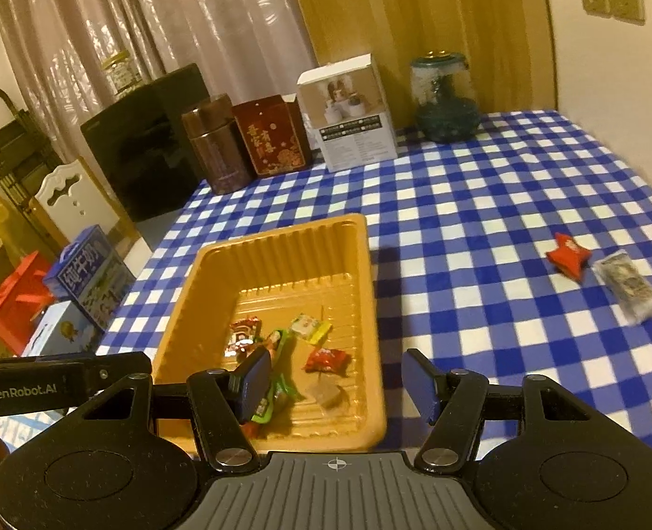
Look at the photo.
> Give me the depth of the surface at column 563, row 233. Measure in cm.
33.0
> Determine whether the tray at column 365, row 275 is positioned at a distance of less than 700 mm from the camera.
yep
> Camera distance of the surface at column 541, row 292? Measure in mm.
308
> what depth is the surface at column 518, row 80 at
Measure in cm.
59.4
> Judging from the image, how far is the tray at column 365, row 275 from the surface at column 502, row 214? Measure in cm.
22.8
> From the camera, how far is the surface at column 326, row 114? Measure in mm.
572
